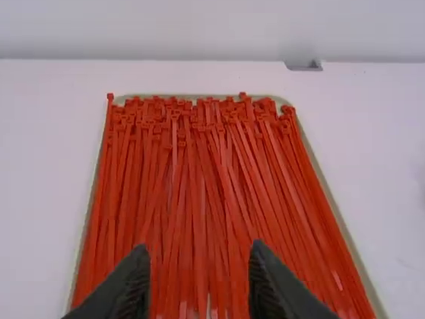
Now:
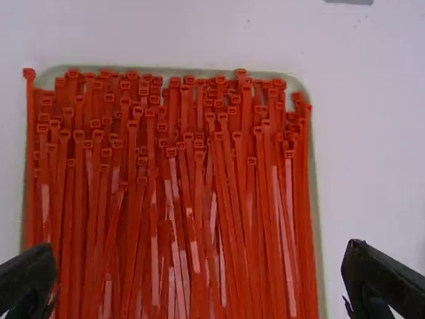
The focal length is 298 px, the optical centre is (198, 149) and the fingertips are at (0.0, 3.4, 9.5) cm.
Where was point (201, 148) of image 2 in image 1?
[222, 128]
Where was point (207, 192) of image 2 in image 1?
[229, 152]
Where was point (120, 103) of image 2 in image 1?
[166, 110]
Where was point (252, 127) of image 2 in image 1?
[256, 118]
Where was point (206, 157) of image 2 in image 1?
[225, 134]
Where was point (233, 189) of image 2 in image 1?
[247, 148]
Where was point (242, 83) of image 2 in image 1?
[245, 97]
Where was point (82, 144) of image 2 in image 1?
[141, 126]
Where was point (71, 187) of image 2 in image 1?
[132, 150]
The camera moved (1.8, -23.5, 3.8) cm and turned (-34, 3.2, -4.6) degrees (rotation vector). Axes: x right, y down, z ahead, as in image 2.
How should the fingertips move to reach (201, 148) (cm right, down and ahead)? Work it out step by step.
In image 1: (222, 128)
Lens distortion: small
Without the rotation = (222, 128) rotated by (34, -3.2, 4.6) degrees = (219, -81)
Shift in y = -81 - 148 = -229 px
Pixels from centre = -81 - 149 = -230 px
Depth = (focal length * move down - pixels from centre * move ahead) / shift = (298 * (-23.5) - (-230) * 3.8) / (-229) = (-7003 - (-874)) / (-229) = -6129 / (-229) = 26.8 cm
Right of the camera = (x - centre x) * depth / focal length = (201 - 198) * 26.8 / 298 = 0.3 cm
Down from the camera = (y - centre y) * depth / focal length = (148 - 149) * 26.8 / 298 = -0.1 cm
Offset = (right, down, depth) - fingertips = (0.3, -0.1, 26.8) - (0.0, 3.4, 9.5) = (0.3, -3.5, 17.3) cm
Between the fingers? no
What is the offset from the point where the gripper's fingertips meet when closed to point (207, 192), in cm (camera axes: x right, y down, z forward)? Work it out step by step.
In image 1: (229, 152)
Lens distortion: small
Without the rotation = (229, 152) rotated by (34, -3.2, 4.6) degrees = (224, -44)
Shift in y = -44 - 192 = -236 px
Pixels from centre = -44 - 149 = -193 px
Depth = (focal length * move down - pixels from centre * move ahead) / shift = (298 * (-23.5) - (-193) * 3.8) / (-236) = (-7003 - (-733.4)) / (-236) = -6269.6 / (-236) = 26.6 cm
Right of the camera = (x - centre x) * depth / focal length = (207 - 198) * 26.6 / 298 = 0.8 cm
Down from the camera = (y - centre y) * depth / focal length = (192 - 149) * 26.6 / 298 = 3.8 cm
Offset = (right, down, depth) - fingertips = (0.8, 3.8, 26.6) - (0.0, 3.4, 9.5) = (0.8, 0.4, 17.1) cm
Between the fingers? no
